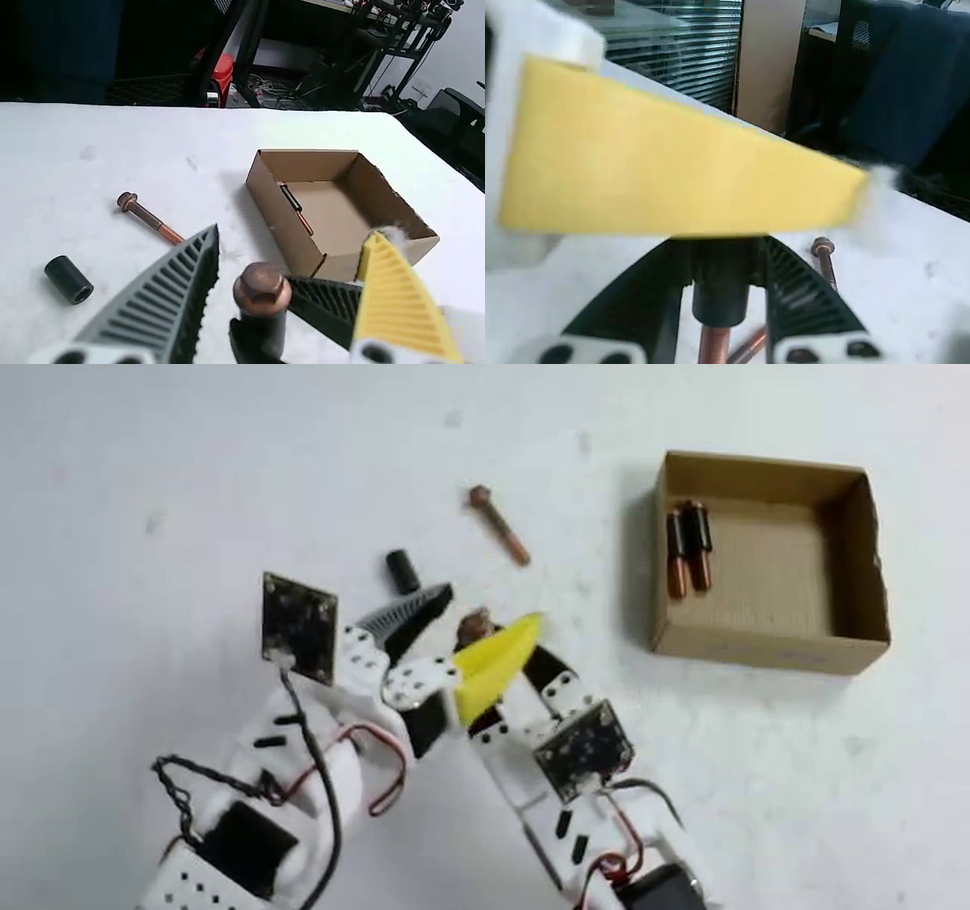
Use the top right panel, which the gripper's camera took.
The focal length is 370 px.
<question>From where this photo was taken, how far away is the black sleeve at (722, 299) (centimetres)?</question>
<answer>It's about 12.2 centimetres away.</answer>
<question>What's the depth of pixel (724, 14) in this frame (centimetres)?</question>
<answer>Depth: 121.1 centimetres.</answer>
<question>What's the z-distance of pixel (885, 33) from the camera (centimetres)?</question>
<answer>I'd estimate 47.2 centimetres.</answer>
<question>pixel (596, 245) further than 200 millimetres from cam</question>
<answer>yes</answer>
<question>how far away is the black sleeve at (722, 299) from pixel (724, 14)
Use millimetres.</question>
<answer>Close to 1240 millimetres.</answer>
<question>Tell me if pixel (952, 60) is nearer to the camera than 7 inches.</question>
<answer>no</answer>
